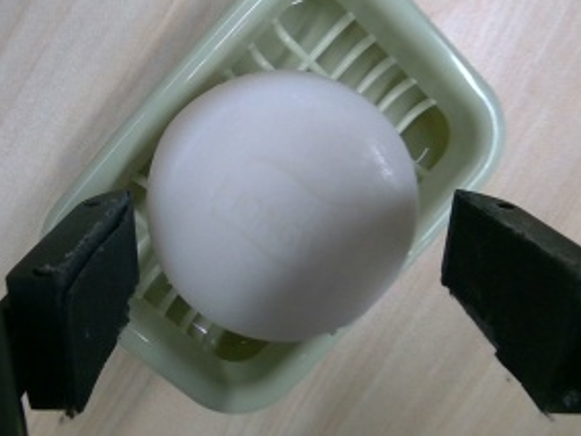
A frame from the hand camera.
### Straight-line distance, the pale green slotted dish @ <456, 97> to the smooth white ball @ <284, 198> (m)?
~0.066 metres

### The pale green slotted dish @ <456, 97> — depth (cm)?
13.0 centimetres from the camera.

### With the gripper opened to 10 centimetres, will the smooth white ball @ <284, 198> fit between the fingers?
Yes

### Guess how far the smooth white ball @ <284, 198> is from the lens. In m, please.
Around 0.102 metres.

